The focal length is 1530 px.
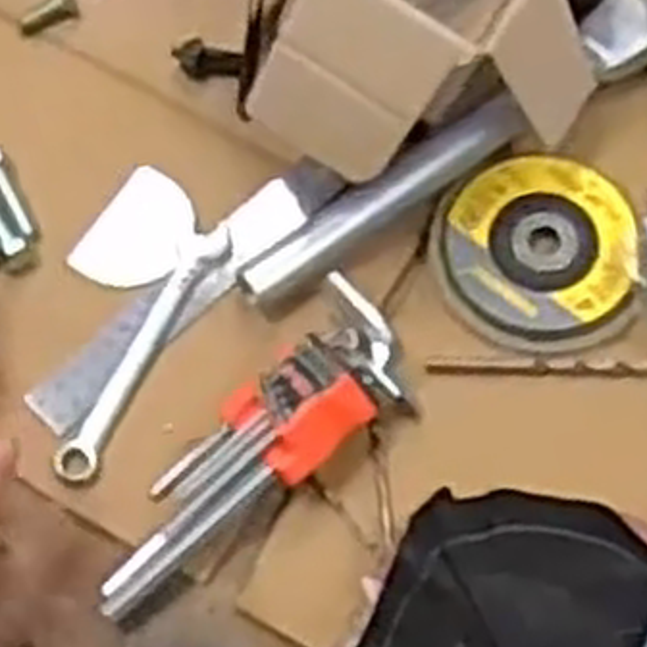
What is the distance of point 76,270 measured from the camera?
69.1 cm

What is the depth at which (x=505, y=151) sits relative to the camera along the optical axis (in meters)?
0.70

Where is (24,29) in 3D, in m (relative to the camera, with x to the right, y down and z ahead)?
(-0.144, -0.141, 0.744)

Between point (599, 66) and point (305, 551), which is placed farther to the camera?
point (599, 66)

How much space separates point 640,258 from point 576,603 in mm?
161

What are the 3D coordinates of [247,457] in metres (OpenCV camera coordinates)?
(-0.032, 0.056, 0.642)

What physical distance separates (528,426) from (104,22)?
0.28 m

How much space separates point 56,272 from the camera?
0.69 metres

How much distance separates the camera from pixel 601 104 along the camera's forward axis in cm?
73.4

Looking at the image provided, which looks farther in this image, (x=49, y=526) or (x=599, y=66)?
(x=599, y=66)

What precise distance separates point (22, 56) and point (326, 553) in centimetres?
28.3

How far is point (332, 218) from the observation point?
68.8 centimetres

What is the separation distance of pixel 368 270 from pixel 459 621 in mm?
168

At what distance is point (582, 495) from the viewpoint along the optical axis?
0.65 meters

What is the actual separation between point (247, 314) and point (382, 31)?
0.451 feet

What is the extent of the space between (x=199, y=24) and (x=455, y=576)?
297mm

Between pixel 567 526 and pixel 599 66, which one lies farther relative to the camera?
pixel 599 66

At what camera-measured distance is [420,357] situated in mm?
680

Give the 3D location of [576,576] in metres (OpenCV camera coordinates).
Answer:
(0.102, 0.103, 0.623)

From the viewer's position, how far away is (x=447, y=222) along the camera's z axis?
701 millimetres

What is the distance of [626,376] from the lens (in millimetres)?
677
